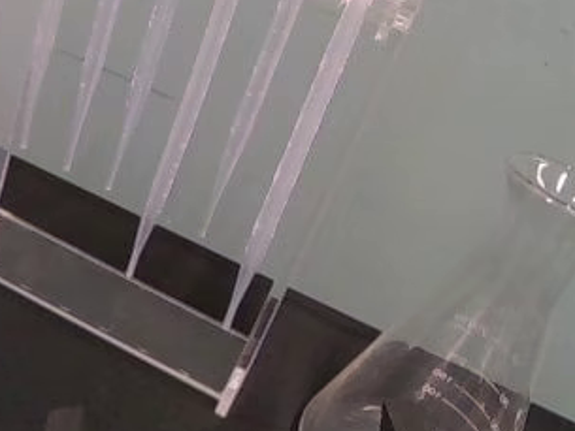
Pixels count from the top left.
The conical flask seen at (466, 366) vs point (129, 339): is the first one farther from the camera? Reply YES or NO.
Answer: NO
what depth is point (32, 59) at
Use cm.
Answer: It's 31.7 cm away.
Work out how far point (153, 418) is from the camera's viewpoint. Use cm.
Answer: Point (153, 418) sits about 30.5 cm away.
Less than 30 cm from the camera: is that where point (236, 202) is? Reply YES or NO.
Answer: NO
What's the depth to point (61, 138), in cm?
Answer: I'd estimate 71.4 cm.
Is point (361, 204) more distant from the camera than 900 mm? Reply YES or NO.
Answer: NO
